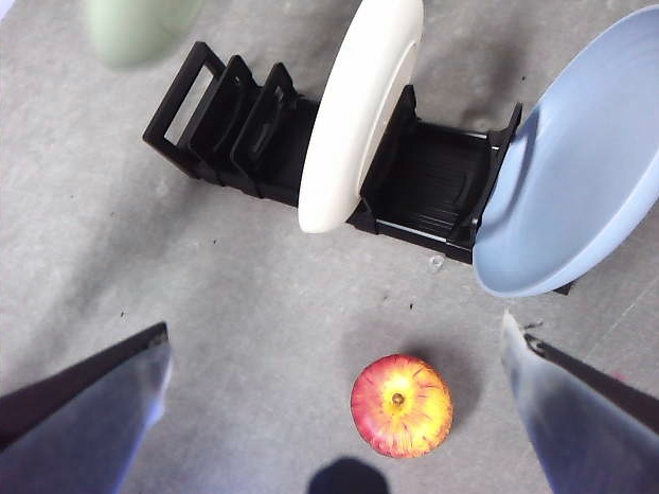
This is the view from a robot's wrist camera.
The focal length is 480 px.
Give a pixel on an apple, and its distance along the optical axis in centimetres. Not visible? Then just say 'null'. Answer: <402, 406>, 33 cm
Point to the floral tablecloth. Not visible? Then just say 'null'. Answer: null
